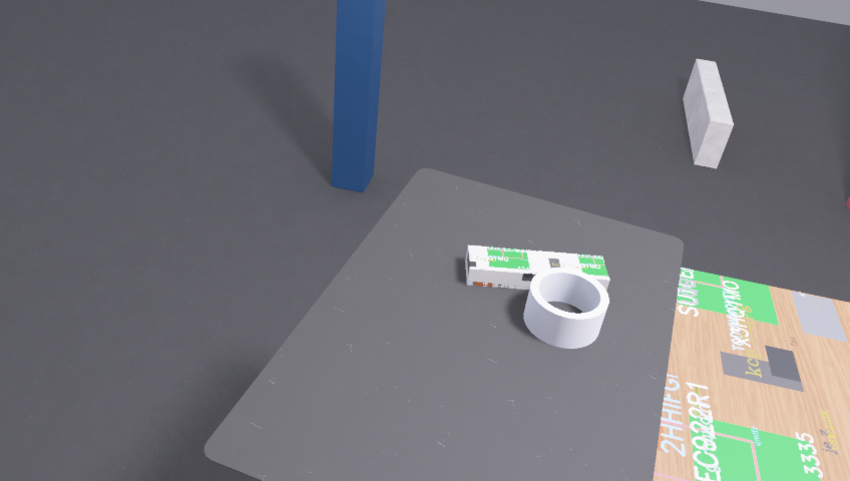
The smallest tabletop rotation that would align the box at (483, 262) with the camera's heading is 86°.
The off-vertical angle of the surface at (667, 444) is 90°.
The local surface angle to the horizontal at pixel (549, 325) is 90°.
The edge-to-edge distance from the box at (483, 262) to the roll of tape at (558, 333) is 0.008 meters.
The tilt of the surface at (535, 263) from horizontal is 0°.
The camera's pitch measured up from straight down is 54°.
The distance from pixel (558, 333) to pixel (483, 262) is 0.144 meters.
